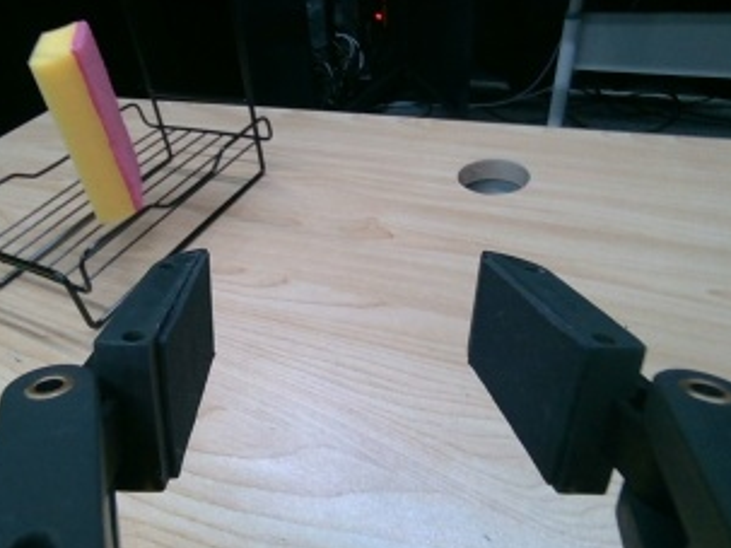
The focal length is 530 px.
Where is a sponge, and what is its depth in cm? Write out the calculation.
Position in the image: (66, 61)
Endpoints: (53, 31), (127, 215)
Span in pixels = sqrt((127 - 53)^2 + (215 - 31)^2) = 198 px
Actual span ≈ 11.7 cm
Depth = focal length * actual span / span in pixels = 530 * 11.7 / 198 = 31.3 cm
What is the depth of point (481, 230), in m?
0.336
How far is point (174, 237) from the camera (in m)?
0.387
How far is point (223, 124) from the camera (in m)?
0.534
